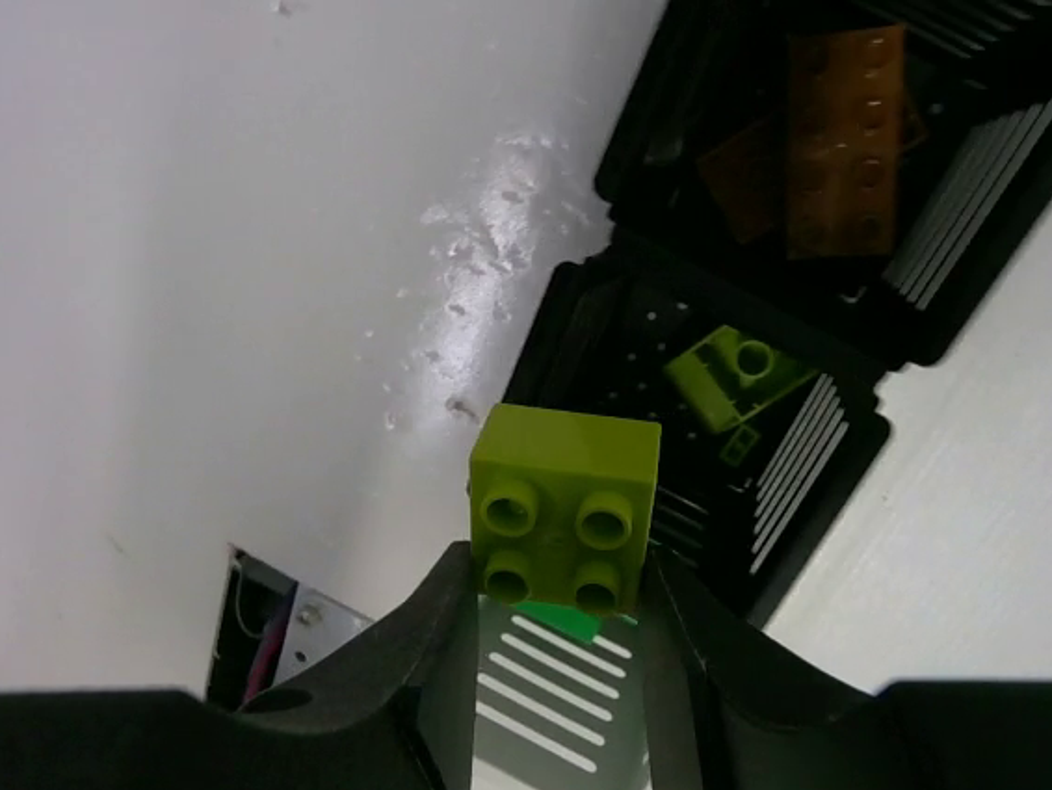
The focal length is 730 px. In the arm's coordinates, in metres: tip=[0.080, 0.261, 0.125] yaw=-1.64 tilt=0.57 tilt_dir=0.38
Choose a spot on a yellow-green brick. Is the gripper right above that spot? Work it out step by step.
Yellow-green brick: at (565, 506)
Spot straight below the gripper: (664, 387)
Offset right in the image ≈ 0.008 m (measured parallel to the ground, though from here the point appears left of the landing spot)
Offset up in the image ≈ 0.024 m (measured parallel to the ground, though from here the point appears below the landing spot)
Image right, in the arm's axes = (cos(yaw), sin(yaw)) = (cos(-1.64), sin(-1.64)) = (-0.069, -0.998)
Image up, in the arm's axes = (-sin(yaw), cos(yaw)) = (0.998, -0.069)
Move = offset right × image right + offset up × image up = 0.008 × (-0.069, -0.998) + 0.024 × (0.998, -0.069) = (0.023, -0.010) m
New position = tip + move = (0.080, 0.261) + (0.023, -0.010) = (0.103, 0.251) m
Distance to move = √(0.023² + (-0.010)²) = 0.025 m
Lined up (within 0.02 m)? 0.025 ≥ 0.02, so no
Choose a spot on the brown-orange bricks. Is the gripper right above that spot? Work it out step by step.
Brown-orange bricks: at (841, 140)
Spot straight below the gripper: (664, 387)
Offset right in the image ≈ 0.053 m
Offset up in the image ≈ 0.085 m
Image right, in the arm's axes = (cos(yaw), sin(yaw)) = (cos(-1.64), sin(-1.64)) = (-0.069, -0.998)
Image up, in the arm's axes = (-sin(yaw), cos(yaw)) = (0.998, -0.069)
Move = offset right × image right + offset up × image up = 0.053 × (-0.069, -0.998) + 0.085 × (0.998, -0.069) = (0.081, -0.059) m
New position = tip + move = (0.080, 0.261) + (0.081, -0.059) = (0.161, 0.202) m
Distance to move = √(0.081² + (-0.059)²) = 0.100 m
Lined up (within 0.02 m)? 0.100 ≥ 0.02, so no
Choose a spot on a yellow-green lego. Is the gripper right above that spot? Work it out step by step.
Yellow-green lego: at (738, 372)
Spot straight below the gripper: (664, 387)
Offset right in the image ≈ 0.028 m
Offset up in the image ≈ 0.012 m
Image right, in the arm's axes = (cos(yaw), sin(yaw)) = (cos(-1.64), sin(-1.64)) = (-0.069, -0.998)
Image up, in the arm's axes = (-sin(yaw), cos(yaw)) = (0.998, -0.069)
Move = offset right × image right + offset up × image up = 0.028 × (-0.069, -0.998) + 0.012 × (0.998, -0.069) = (0.010, -0.029) m
New position = tip + move = (0.080, 0.261) + (0.010, -0.029) = (0.090, 0.232) m
Distance to move = √(0.010² + (-0.029)²) = 0.031 m
Lined up (within 0.02 m)? 0.031 ≥ 0.02, so no
